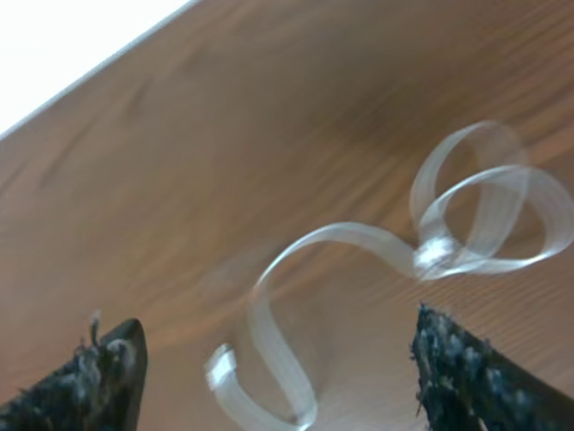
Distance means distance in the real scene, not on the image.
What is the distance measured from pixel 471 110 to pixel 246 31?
239 millimetres

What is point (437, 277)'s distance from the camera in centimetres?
30.8

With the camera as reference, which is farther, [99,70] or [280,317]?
[99,70]

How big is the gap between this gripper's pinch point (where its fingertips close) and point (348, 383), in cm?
24.2

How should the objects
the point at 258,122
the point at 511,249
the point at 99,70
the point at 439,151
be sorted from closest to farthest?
1. the point at 511,249
2. the point at 439,151
3. the point at 258,122
4. the point at 99,70

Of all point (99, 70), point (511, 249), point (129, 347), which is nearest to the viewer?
point (129, 347)

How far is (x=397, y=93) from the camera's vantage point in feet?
1.143

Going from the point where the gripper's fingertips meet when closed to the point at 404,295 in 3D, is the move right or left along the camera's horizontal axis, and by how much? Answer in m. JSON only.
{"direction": "right", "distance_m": 0.097}

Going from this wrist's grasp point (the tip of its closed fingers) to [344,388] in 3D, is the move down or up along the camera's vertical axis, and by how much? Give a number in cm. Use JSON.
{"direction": "down", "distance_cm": 10.2}

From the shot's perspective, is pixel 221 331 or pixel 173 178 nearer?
pixel 221 331

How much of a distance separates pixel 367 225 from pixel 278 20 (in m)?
0.235

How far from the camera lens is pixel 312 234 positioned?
1.126 feet

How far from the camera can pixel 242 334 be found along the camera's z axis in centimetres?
34.2

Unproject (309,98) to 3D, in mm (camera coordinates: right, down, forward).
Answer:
(21, -111, 372)

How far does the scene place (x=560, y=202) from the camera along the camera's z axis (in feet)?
0.968

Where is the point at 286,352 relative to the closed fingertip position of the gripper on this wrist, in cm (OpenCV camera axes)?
(0.4, 8.1, 23.3)

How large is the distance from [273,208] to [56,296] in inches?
10.22

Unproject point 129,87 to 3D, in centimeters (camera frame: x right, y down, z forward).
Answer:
(-18.3, -14.8, 44.0)

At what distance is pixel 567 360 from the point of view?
0.274 metres

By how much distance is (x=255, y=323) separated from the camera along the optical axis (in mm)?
340

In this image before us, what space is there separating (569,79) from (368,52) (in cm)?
16.2

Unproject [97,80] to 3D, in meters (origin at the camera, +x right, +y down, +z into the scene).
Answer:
(-0.230, -0.163, 0.458)

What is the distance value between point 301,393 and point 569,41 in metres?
0.356

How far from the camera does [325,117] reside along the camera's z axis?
0.363 metres

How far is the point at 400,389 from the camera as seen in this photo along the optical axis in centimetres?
29.8

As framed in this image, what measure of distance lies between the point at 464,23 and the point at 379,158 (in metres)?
0.142

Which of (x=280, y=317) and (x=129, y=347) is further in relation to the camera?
(x=280, y=317)
